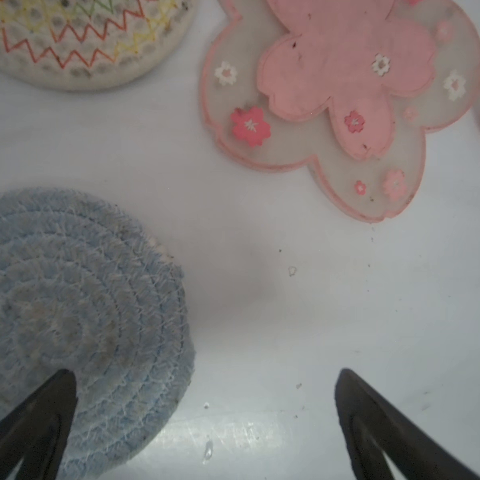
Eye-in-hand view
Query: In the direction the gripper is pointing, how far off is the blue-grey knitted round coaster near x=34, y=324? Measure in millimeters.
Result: 19 mm
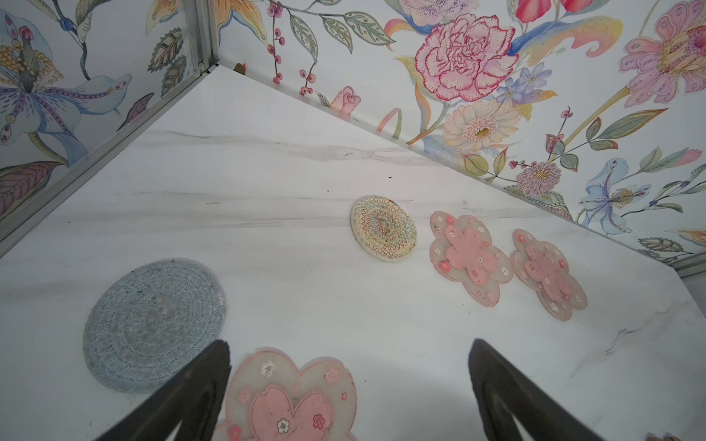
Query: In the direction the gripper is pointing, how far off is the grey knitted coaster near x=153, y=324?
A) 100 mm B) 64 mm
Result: A
